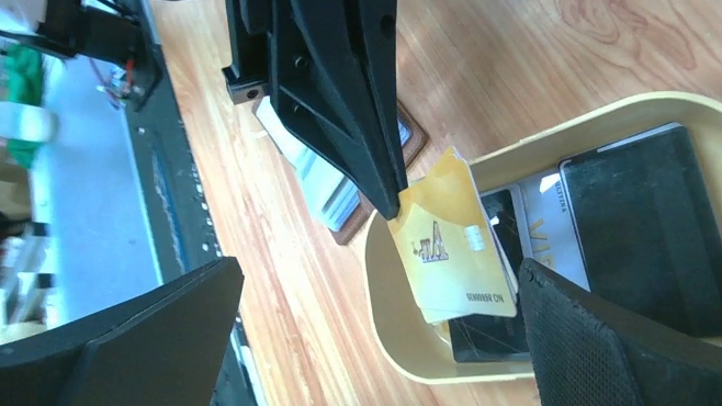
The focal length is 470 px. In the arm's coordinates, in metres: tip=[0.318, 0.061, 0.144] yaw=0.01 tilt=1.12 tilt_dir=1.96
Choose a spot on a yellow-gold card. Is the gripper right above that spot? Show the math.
Yellow-gold card: pixel (460, 274)
Going straight down, the gripper lands at: (451, 268)
Gap right in the image: about 0.004 m
Gap up in the image: about -0.003 m
Image right, in the arm's axes = (cos(yaw), sin(yaw)) = (cos(0.01), sin(0.01)) = (1.000, 0.010)
Image up, in the arm's axes = (-sin(yaw), cos(yaw)) = (-0.010, 1.000)
Move = gap right * image right + gap up * image up = 0.004 * (1.000, 0.010) + (-0.003) * (-0.010, 1.000) = (0.004, -0.003) m
New position = tip + move = (0.318, 0.061) + (0.004, -0.003) = (0.322, 0.058) m
Length of the move = sqrt(0.004^2 + (-0.003)^2) = 0.005 m
Lined up (within 0.02 m)? 0.005 < 0.02, so yes
